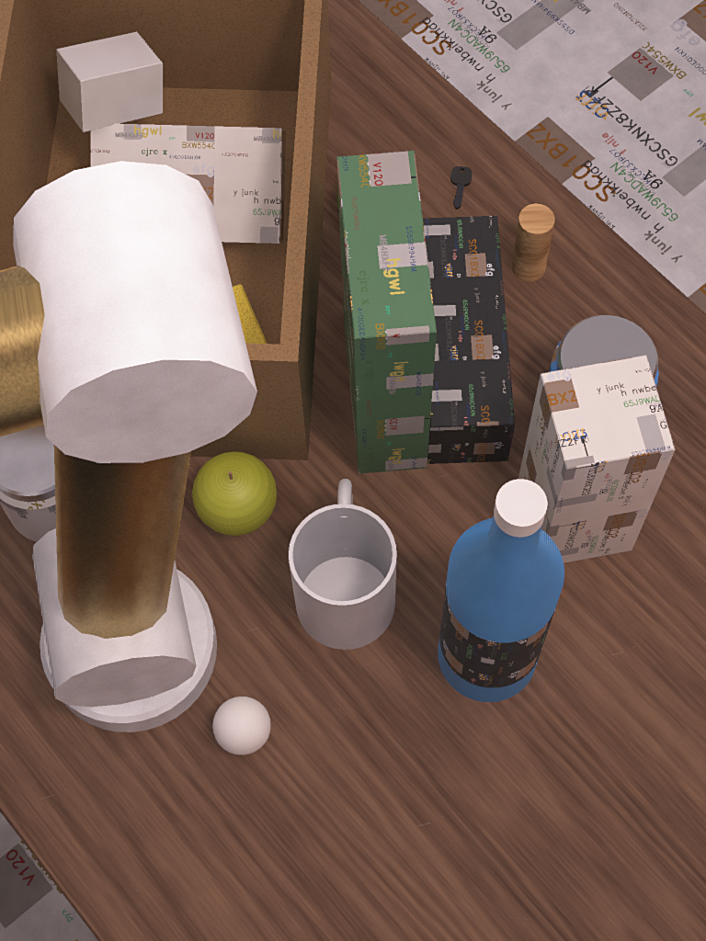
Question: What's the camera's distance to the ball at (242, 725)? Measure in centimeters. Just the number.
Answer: 109

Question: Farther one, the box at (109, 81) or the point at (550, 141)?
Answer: point at (550, 141)

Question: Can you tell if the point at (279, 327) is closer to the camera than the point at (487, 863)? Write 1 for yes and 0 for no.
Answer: 0

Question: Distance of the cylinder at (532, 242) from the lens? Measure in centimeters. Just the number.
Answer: 123

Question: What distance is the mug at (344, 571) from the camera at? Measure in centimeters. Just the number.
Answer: 118

